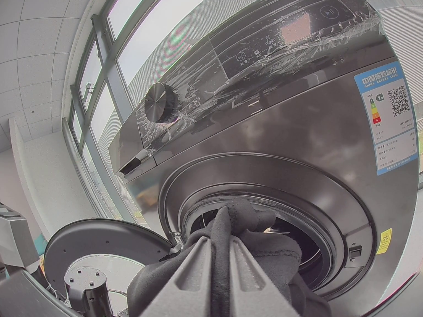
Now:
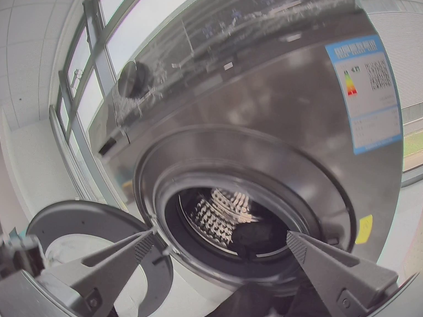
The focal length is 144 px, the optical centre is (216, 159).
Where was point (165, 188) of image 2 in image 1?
[194, 209]
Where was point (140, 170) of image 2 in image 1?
[165, 190]
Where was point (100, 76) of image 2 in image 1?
[113, 91]
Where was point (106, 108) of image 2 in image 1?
[129, 128]
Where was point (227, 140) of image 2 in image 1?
[260, 165]
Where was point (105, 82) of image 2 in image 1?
[118, 96]
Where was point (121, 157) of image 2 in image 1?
[146, 177]
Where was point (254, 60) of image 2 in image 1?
[289, 90]
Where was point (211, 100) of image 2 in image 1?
[246, 128]
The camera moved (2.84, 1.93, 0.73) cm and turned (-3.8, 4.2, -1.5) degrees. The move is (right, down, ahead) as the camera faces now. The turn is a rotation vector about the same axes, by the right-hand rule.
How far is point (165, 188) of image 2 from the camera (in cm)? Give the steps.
In image 1: (194, 209)
Lens distortion: small
Corrected for the turn = (194, 209) rotated by (3.8, -4.2, 1.5) degrees = (182, 198)
Shift in x = 182 − 165 = 17 px
Pixels from centre = 182 − 216 = -34 px
Depth = (focal length × move right − pixels from centre × move ahead) / shift = (144 × 2.84 − (-34) × 0.73) / 17 = (408.96 − (-24.82)) / 17 = 433.78 / 17 = 25.5 cm
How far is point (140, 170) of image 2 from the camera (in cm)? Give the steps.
In image 1: (165, 190)
Lens distortion: too large to triangulate
Depth ≈ 26.8 cm
